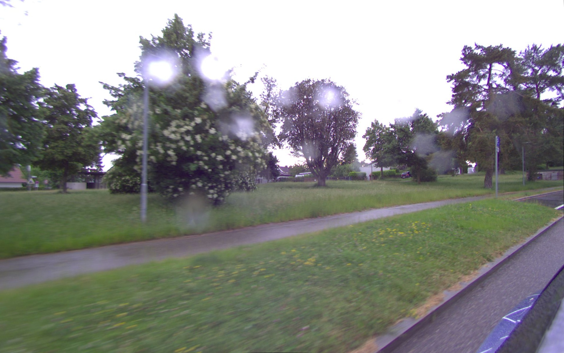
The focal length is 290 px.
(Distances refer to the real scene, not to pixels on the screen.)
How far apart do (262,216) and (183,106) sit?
13.9 feet

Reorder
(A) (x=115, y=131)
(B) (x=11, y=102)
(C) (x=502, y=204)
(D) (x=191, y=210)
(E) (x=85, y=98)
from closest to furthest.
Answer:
(D) (x=191, y=210) → (C) (x=502, y=204) → (A) (x=115, y=131) → (B) (x=11, y=102) → (E) (x=85, y=98)

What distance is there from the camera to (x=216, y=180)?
32.9 feet

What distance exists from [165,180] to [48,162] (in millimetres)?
25422

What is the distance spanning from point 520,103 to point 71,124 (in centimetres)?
4002

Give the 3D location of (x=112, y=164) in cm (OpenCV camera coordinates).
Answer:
(-710, -37, 1251)

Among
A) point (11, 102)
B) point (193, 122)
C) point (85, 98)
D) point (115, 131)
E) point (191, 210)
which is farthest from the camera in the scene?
point (85, 98)

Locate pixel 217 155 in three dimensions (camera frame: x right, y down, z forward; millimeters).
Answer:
(-1920, -549, 9201)

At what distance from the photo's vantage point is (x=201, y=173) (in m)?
10.0

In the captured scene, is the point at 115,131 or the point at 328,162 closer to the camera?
the point at 115,131

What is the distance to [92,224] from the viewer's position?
6263mm

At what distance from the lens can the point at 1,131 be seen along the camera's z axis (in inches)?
637

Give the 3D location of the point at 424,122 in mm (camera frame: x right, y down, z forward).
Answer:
(17681, -5822, 35173)

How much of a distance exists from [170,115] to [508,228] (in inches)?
359

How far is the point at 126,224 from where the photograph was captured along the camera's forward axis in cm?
666

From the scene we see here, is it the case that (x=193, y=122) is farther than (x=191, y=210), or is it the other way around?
(x=193, y=122)

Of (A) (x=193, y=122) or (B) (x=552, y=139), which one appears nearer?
(A) (x=193, y=122)

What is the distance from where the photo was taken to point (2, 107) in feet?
51.5

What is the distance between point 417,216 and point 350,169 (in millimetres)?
50959

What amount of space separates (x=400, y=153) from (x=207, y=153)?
107 feet

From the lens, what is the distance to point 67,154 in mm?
24529

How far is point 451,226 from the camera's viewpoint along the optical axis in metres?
6.82

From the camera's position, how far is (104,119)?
11989 millimetres
